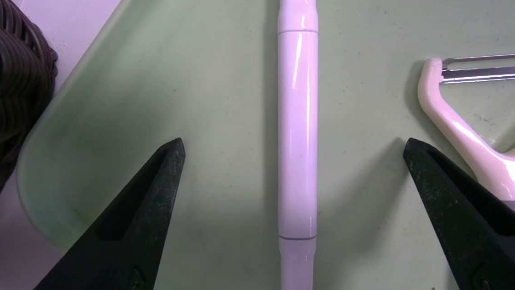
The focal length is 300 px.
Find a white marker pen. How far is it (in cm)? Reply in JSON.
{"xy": [298, 131], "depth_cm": 11.5}
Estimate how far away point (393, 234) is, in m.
0.13
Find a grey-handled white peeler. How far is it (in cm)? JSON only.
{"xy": [477, 139], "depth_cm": 11.5}
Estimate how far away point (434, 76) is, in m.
0.12
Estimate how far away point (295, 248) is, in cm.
12.0
